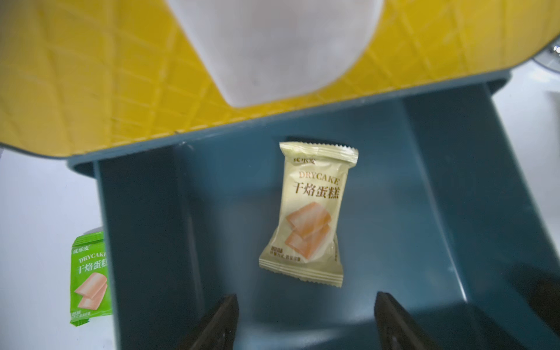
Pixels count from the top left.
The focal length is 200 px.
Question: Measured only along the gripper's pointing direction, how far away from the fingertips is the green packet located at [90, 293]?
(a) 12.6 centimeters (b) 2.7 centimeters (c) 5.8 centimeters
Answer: c

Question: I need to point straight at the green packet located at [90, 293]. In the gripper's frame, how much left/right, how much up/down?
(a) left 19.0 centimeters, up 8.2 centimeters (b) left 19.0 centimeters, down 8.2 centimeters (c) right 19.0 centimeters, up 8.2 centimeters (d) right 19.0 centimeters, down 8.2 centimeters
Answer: b

